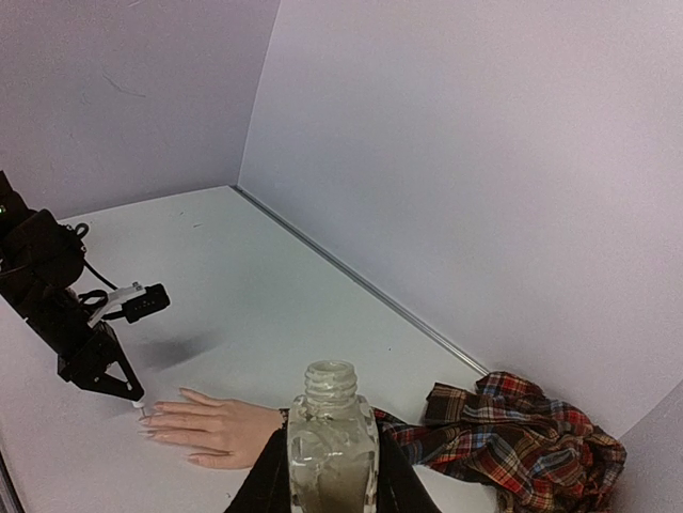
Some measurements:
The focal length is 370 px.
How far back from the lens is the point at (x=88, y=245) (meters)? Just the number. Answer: 0.613
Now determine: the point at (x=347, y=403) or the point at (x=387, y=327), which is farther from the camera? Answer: point at (x=387, y=327)
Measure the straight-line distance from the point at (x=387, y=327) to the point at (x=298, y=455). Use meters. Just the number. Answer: 0.635
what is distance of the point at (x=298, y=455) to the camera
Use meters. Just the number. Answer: 0.072
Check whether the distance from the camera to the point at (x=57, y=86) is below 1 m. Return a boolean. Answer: True
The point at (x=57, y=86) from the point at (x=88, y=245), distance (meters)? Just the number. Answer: 0.324
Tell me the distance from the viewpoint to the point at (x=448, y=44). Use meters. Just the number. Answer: 0.568
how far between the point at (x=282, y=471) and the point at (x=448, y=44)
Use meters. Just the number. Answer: 0.693
